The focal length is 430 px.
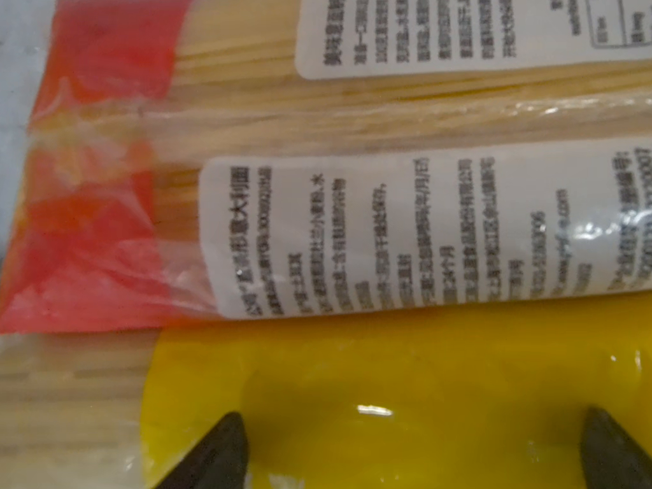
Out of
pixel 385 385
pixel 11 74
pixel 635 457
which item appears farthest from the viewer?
pixel 11 74

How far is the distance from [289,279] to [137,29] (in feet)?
0.220

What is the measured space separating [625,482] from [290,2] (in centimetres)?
11.3

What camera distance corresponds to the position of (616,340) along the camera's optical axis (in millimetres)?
83

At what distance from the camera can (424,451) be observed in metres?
0.094

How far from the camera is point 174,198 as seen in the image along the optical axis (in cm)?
9.7

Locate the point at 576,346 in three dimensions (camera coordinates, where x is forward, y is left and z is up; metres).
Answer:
(0.085, -0.053, -0.020)

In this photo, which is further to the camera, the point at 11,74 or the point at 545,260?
the point at 11,74

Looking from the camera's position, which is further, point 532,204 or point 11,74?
point 11,74

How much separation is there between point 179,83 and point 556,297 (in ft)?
0.306

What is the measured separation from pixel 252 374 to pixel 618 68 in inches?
3.89

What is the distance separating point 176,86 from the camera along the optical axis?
0.099 m

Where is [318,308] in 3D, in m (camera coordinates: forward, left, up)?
(0.099, 0.001, -0.013)

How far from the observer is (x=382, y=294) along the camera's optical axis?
0.092 m

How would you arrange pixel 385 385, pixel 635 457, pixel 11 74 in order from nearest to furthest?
1. pixel 635 457
2. pixel 385 385
3. pixel 11 74

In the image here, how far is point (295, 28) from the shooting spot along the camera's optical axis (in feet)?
0.311

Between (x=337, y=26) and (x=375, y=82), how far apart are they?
0.054 ft

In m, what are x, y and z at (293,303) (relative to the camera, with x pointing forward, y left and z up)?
(0.098, 0.006, -0.011)

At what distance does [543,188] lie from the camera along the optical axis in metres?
0.076

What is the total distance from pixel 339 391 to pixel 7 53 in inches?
5.63

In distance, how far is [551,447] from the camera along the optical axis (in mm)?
89

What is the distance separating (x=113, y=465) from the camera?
11.2cm
